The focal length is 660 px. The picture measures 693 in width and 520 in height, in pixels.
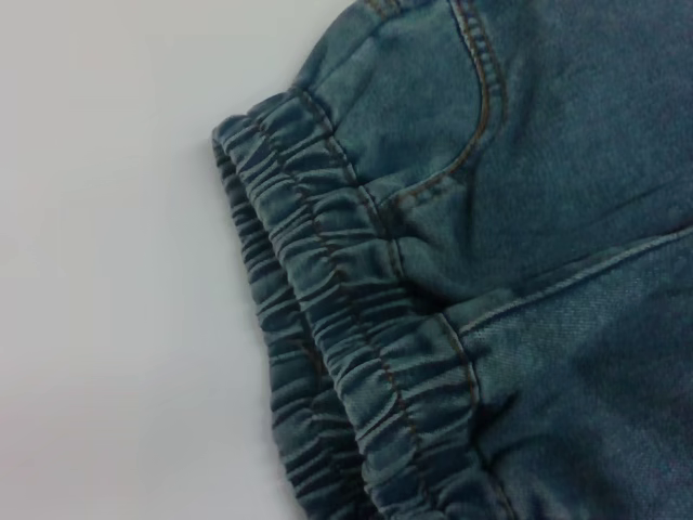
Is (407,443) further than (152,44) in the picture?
No

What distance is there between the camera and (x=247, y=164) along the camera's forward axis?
24.7cm

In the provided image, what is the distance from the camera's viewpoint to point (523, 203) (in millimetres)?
240

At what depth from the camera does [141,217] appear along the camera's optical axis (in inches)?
10.06

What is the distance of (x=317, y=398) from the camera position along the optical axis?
22.4cm

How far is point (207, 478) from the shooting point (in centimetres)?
22.1

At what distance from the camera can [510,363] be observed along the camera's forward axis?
0.218m

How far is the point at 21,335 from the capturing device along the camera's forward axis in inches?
9.62

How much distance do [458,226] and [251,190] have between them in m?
0.077

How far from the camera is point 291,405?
0.224 meters

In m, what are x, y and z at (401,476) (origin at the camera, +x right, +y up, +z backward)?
(0.020, -0.068, -0.211)

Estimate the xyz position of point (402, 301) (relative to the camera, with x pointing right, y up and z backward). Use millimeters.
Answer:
(22, -13, -227)

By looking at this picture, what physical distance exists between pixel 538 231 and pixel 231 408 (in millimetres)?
125

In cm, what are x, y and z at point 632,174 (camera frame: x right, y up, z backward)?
(10.6, 3.2, -24.1)

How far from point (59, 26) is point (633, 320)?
0.261m

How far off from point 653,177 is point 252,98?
0.509 feet

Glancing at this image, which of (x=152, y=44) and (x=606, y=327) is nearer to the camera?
(x=606, y=327)

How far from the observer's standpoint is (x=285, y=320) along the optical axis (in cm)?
23.2

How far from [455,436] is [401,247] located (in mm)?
67

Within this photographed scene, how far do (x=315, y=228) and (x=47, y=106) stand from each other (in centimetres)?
13.1
